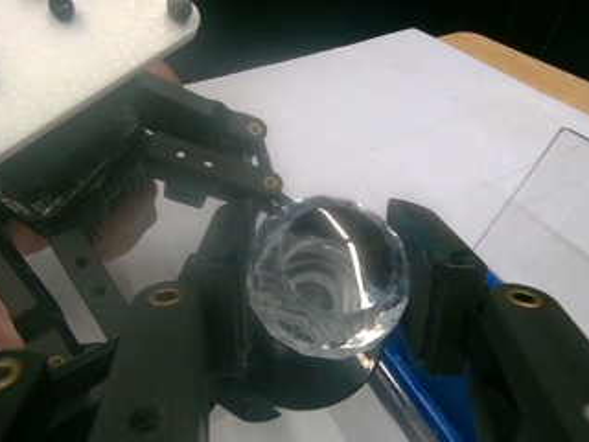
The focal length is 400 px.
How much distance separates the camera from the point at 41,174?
0.383ft

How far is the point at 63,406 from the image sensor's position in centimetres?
6.1

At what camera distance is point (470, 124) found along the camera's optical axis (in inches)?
14.28

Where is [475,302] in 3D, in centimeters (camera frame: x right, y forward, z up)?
(3.5, 7.7, -1.6)

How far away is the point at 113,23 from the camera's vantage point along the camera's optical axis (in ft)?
0.27

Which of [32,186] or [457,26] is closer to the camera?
[32,186]

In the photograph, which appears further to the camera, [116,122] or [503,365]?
[116,122]

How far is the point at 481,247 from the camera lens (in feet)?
0.85

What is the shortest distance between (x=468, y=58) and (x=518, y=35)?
3.300 feet

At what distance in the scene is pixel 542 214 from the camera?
0.28 meters

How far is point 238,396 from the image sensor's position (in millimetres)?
105

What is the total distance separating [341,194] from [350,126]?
0.10 meters

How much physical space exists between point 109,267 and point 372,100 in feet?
0.94

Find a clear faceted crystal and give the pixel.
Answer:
[326,277]

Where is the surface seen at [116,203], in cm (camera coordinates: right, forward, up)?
(-6.8, 15.2, 0.7)

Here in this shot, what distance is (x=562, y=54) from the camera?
1219 millimetres

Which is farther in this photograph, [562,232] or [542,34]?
[542,34]

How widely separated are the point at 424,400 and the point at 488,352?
0.12 meters
